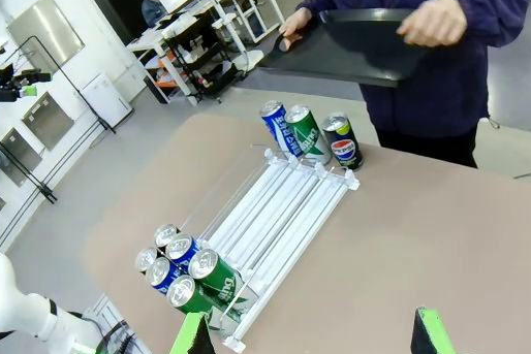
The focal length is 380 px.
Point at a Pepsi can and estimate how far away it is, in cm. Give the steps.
Location: (336, 126)
Edges: (330, 146), (354, 137)
Size in the image = sqrt((354 - 330)^2 + (146 - 137)^2) = 26 px
Real size ≈ 4.8 cm
Depth = focal length * real size / size in the image = 380 * 4.8 / 26 = 70.2 cm
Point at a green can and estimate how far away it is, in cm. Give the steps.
Location: (221, 281)
Edges: (211, 294), (233, 269)
Size in the image = sqrt((233 - 211)^2 + (294 - 269)^2) = 33 px
Real size ≈ 5.1 cm
Depth = focal length * real size / size in the image = 380 * 5.1 / 33 = 58.7 cm
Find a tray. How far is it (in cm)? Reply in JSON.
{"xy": [345, 45], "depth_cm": 75.0}
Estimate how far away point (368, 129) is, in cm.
214.5
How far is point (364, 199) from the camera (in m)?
0.682
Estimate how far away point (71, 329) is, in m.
0.802
